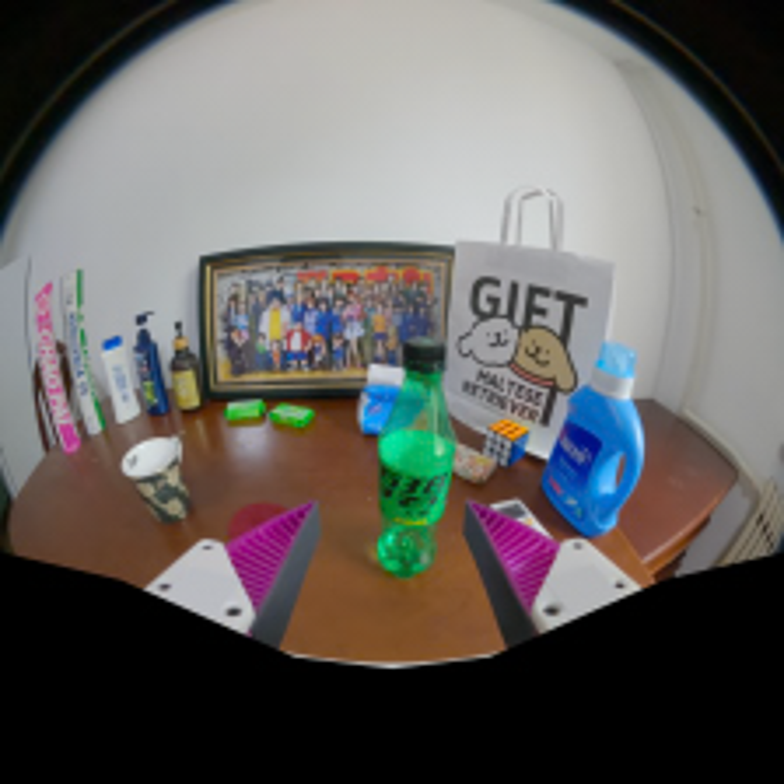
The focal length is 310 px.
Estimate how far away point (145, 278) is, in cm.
59.1
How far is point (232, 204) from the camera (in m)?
0.58
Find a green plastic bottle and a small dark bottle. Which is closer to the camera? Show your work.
Green plastic bottle: at (418, 442), depth ≈ 22.0 cm
Small dark bottle: at (187, 379), depth ≈ 56.4 cm
Compare the depths: 22.0 < 56.4
Closer to the camera: green plastic bottle
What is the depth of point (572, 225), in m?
0.70
